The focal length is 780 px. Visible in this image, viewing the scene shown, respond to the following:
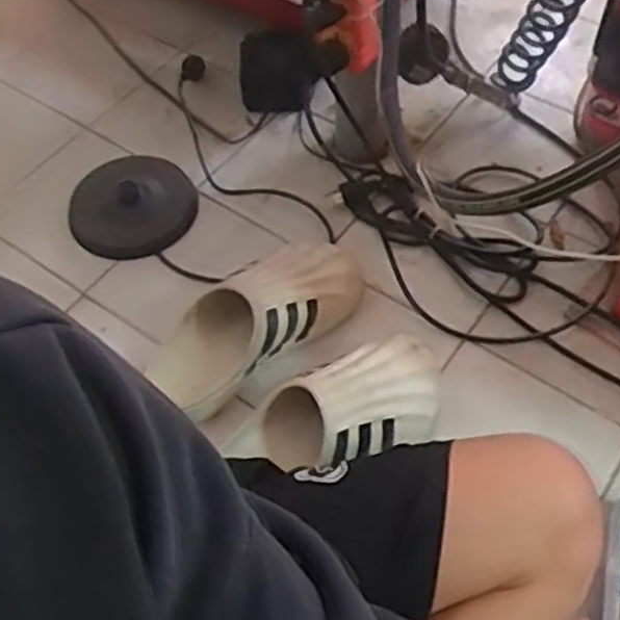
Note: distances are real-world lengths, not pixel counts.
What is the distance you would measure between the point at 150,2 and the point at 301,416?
70.8 cm

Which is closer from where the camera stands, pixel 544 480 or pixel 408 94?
pixel 544 480

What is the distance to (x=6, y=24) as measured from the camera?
3.448 ft

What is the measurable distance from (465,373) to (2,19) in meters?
0.780

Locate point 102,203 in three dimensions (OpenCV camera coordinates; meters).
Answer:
(-0.239, -0.123, 0.900)

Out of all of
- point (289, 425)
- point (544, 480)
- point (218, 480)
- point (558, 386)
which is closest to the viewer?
point (218, 480)

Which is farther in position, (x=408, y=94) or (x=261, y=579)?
(x=408, y=94)

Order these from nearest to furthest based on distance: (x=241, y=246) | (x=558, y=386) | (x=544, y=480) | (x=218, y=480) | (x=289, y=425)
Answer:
(x=218, y=480), (x=544, y=480), (x=289, y=425), (x=558, y=386), (x=241, y=246)

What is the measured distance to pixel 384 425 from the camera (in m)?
0.734

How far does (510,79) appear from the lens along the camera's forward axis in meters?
1.020

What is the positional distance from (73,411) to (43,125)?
2.884 feet

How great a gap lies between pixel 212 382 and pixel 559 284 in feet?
1.328

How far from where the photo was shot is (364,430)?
72.2cm

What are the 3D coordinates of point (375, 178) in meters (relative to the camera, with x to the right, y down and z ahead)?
(0.080, -0.162, 0.957)

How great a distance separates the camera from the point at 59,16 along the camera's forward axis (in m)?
1.101

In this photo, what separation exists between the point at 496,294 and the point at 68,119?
1.927 ft

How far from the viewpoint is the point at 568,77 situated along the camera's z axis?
1.096 metres

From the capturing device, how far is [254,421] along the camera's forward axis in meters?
0.745

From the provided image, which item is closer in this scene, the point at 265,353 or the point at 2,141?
the point at 265,353

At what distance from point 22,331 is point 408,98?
894 millimetres

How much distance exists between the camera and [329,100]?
103.8cm

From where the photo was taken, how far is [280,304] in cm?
77.8

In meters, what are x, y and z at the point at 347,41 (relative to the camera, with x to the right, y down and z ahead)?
(0.039, -0.276, 0.792)
